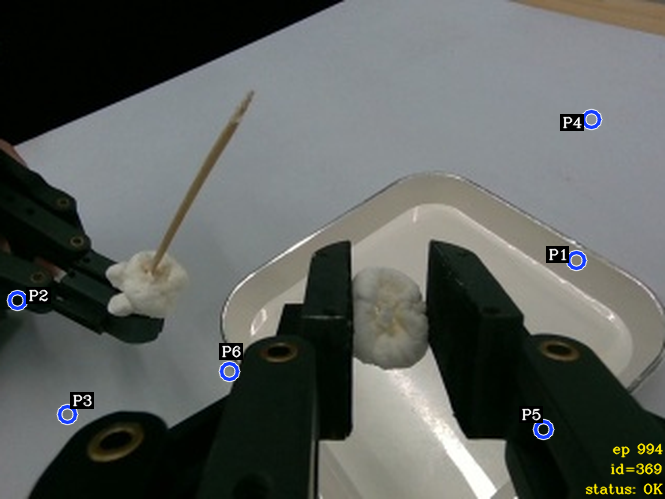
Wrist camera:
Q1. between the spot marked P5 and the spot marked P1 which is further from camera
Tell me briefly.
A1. The spot marked P1 is further.

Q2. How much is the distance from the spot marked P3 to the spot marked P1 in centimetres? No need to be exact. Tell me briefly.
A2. I'd say 25 centimeters.

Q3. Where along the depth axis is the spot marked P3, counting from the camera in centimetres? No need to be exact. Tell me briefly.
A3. The depth is 22 centimeters.

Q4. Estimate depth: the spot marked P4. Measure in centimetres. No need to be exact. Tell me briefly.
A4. Maybe 28 centimeters.

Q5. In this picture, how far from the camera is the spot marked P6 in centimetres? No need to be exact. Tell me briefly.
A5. 22 centimeters from the camera.

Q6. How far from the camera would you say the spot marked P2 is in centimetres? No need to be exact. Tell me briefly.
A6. 16 centimeters or so.

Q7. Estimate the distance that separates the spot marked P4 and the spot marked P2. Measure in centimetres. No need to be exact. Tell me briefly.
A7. About 32 centimeters.

